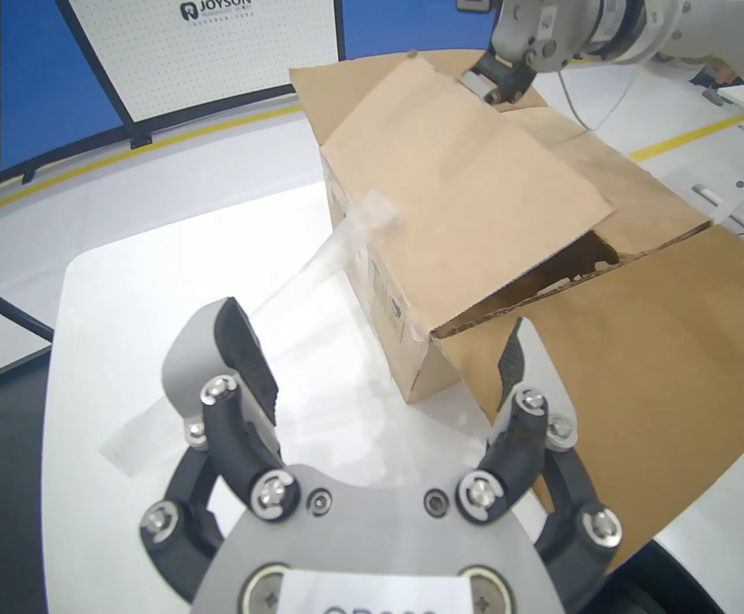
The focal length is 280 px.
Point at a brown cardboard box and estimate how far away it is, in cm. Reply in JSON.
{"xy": [675, 295], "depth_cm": 16.6}
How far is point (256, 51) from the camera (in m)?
1.698
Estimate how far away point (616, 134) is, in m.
1.905
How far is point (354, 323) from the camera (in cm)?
35.3
